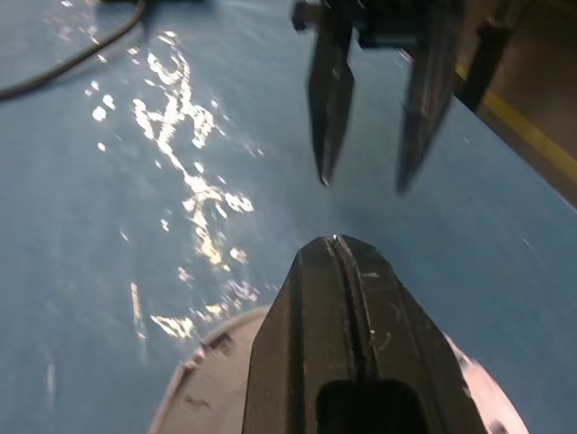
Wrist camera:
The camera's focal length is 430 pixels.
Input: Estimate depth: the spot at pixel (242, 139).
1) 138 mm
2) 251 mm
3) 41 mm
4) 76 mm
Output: 2
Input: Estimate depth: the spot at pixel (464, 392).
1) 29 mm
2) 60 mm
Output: 2
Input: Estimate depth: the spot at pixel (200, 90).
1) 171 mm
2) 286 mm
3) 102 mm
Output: 2
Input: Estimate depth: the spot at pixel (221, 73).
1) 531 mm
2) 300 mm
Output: 2
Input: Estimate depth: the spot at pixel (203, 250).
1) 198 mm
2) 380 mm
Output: 1
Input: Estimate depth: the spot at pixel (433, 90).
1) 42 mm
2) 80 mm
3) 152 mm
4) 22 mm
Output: 3
